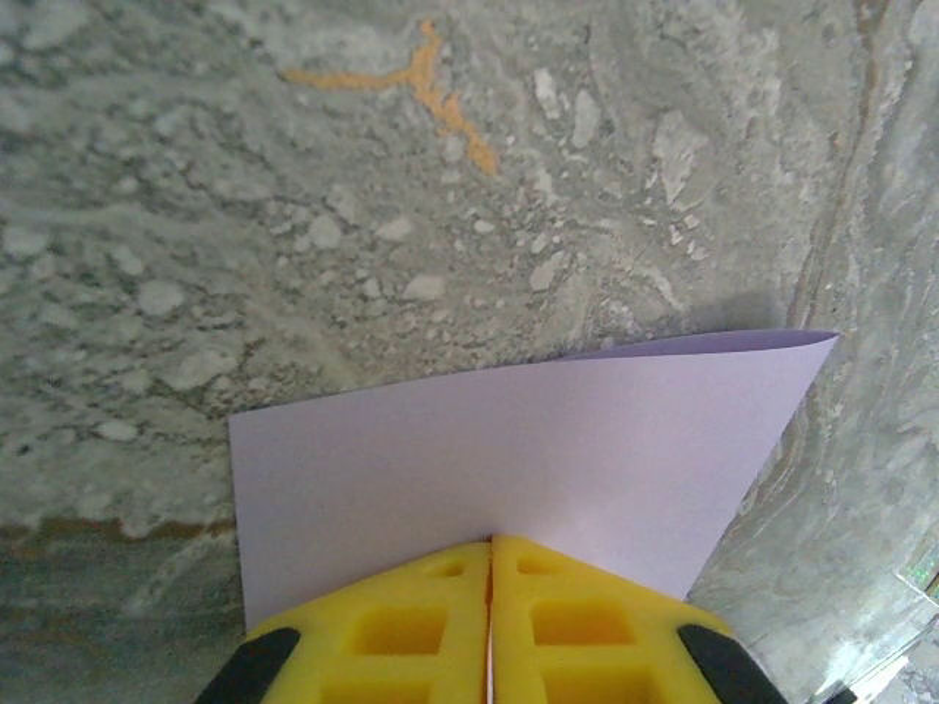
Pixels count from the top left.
TCP line-up move for the sheet @ (514,431): 0.4 cm to the right, 2.8 cm up
